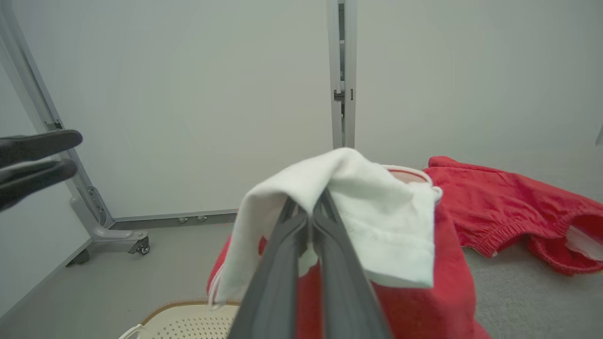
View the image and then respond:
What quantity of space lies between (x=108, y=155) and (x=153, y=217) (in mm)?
298

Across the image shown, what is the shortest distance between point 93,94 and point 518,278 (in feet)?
3.67

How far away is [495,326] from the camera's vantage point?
0.21m

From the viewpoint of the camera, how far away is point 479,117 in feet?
2.56

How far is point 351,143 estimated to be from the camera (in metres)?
0.81

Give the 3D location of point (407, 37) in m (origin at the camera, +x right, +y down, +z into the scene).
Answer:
(0.321, -0.395, 0.685)

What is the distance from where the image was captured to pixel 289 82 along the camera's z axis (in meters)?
0.74

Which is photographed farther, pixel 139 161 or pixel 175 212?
pixel 175 212

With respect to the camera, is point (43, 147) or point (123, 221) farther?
point (123, 221)

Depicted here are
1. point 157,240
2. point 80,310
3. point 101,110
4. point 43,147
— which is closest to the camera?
point 43,147

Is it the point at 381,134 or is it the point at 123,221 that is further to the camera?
the point at 123,221

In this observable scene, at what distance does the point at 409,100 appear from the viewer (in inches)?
29.89

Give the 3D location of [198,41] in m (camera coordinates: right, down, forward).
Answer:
(-0.308, -0.386, 0.691)

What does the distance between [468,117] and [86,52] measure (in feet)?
4.15

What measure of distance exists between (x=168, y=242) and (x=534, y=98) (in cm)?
142.6

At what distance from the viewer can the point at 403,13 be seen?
2.167ft

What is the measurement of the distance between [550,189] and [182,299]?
84.2 centimetres

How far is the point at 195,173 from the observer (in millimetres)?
872

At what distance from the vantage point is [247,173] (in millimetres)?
870

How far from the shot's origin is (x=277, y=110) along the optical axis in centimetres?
77.7

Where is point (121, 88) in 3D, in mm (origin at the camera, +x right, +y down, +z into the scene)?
(-588, -263, 743)

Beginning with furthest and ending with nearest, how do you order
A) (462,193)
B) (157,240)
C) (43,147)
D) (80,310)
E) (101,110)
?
1. (157,240)
2. (101,110)
3. (80,310)
4. (462,193)
5. (43,147)

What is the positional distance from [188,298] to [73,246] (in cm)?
47.6
